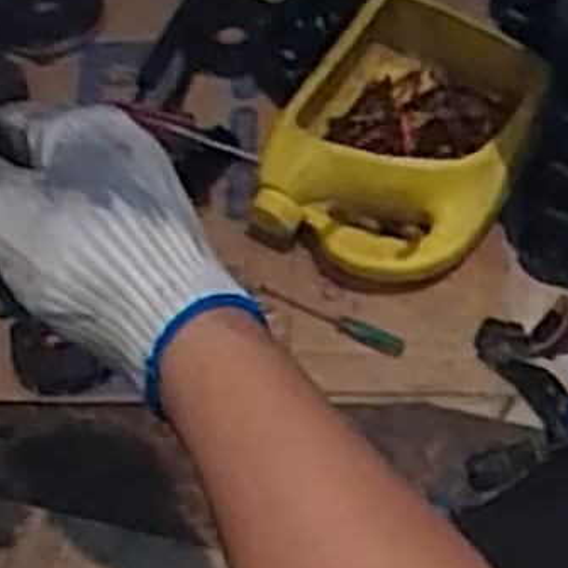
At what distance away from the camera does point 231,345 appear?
0.410 metres

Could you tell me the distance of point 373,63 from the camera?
1021 millimetres

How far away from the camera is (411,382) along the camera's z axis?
940 millimetres

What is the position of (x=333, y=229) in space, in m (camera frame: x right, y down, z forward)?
(0.036, -0.040, 0.917)

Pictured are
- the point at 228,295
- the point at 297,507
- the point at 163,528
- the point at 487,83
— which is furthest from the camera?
the point at 487,83

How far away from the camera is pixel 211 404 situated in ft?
1.310

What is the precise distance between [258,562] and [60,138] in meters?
0.168

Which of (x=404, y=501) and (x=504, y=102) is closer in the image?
(x=404, y=501)

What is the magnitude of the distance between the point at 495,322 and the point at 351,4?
0.283 m

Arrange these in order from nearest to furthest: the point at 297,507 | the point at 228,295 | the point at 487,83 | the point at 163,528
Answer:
the point at 297,507 → the point at 228,295 → the point at 163,528 → the point at 487,83

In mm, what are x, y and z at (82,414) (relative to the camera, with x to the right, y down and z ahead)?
(-150, 97, 924)

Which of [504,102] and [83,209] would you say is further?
[504,102]

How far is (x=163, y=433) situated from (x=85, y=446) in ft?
0.202

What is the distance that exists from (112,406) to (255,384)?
53.2cm

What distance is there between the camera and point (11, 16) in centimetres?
108.3

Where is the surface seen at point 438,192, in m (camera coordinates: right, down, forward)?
(0.112, -0.066, 0.908)

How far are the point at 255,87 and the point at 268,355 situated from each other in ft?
2.131

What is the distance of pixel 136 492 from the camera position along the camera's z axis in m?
0.905

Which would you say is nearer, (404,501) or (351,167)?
(404,501)

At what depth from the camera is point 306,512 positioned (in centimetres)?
37.6

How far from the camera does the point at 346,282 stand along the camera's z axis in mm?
955

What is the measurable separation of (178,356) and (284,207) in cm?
52.3

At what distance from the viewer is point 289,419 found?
395mm
